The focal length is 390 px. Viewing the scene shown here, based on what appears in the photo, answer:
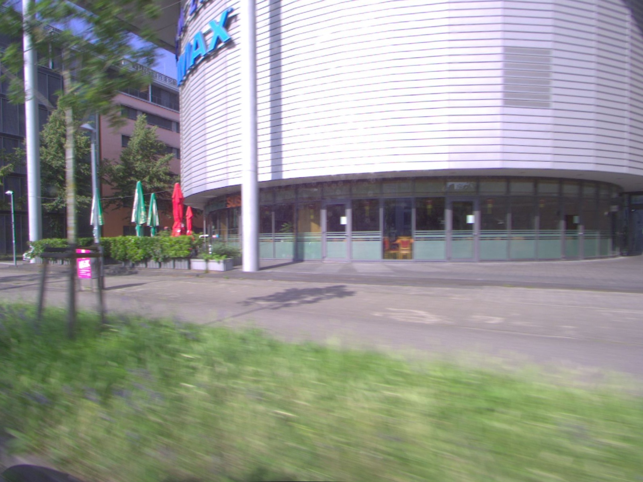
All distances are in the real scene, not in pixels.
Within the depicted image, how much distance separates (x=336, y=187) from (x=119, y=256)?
10.1 m

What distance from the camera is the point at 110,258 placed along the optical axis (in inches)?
770

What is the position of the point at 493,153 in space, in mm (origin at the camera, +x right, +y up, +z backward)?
(6008, 2944, -14322)

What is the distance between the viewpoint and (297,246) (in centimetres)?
1739

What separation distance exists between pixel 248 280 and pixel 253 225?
2.16 m

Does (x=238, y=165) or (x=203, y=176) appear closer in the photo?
(x=238, y=165)

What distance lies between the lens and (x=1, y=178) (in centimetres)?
2890

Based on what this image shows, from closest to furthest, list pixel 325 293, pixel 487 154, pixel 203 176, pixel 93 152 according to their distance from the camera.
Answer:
pixel 325 293 < pixel 93 152 < pixel 487 154 < pixel 203 176

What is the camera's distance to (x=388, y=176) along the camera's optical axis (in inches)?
617

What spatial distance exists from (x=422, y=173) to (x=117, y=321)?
12281 millimetres

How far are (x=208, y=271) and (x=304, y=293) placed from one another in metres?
6.51

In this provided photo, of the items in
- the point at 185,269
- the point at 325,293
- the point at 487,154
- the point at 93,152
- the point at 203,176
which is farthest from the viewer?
the point at 203,176

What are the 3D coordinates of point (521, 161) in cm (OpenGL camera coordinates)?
(703, 270, -1444)

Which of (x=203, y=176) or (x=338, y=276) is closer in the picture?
(x=338, y=276)

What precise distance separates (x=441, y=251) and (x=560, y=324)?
31.5 feet

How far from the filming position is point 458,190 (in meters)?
16.3

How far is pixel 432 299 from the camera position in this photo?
28.5 ft

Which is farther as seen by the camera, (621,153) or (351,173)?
(621,153)

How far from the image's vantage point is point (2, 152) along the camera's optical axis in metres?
31.6

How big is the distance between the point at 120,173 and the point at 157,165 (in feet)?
14.2

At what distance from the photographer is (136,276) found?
580 inches

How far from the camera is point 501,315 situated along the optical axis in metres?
7.04

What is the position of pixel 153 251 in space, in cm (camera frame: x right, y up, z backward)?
(-705, -42, -1611)
